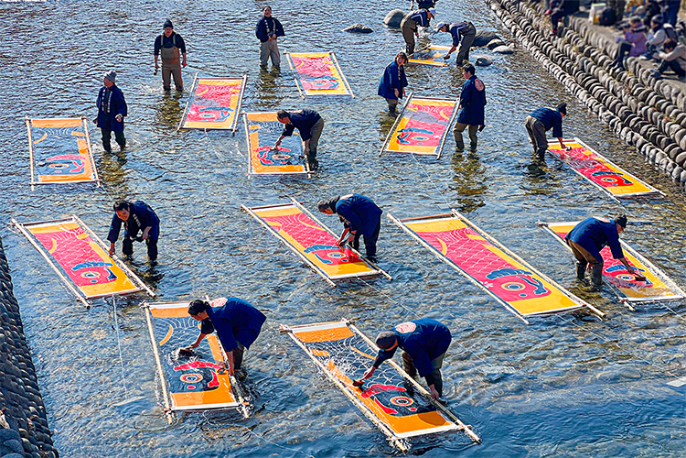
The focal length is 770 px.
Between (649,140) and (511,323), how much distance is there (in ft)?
33.8

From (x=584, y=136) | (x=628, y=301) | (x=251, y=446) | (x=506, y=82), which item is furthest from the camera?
(x=506, y=82)

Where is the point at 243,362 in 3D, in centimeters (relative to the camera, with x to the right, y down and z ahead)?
(-164, 220, 1273)

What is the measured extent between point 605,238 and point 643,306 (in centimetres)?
141

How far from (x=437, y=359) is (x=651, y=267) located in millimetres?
6027

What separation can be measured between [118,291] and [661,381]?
954 cm

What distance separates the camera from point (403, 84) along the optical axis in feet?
75.2

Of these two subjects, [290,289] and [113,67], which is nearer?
[290,289]

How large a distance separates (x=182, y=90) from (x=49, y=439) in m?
15.7

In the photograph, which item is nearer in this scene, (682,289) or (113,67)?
(682,289)

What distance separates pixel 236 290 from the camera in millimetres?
14797

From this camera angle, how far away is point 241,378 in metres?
12.3

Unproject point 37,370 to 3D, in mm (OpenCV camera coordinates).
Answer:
(-5003, 2311, 12578)

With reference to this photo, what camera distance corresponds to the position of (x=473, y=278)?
1512 cm

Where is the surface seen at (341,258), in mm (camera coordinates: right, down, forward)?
(-28, 604, 15633)

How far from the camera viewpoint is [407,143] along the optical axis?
68.9 feet

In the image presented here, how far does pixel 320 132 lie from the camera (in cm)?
1970

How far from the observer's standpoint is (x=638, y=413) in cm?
1175

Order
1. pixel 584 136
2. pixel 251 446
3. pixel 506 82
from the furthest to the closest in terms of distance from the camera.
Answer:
1. pixel 506 82
2. pixel 584 136
3. pixel 251 446

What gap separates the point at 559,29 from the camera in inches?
1156

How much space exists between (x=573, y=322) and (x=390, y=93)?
11131 mm

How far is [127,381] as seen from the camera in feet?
39.9
